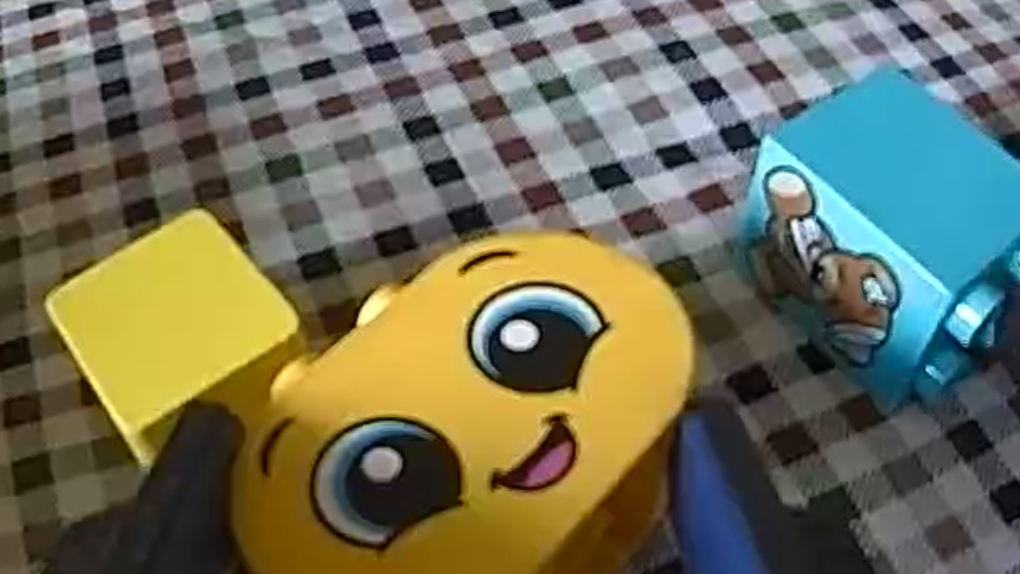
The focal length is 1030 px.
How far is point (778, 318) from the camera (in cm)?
16.2
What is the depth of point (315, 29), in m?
0.219
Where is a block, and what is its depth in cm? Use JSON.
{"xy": [891, 224], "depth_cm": 13.5}
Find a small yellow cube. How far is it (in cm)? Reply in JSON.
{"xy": [170, 324], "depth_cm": 13.7}
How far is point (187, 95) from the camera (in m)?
0.206
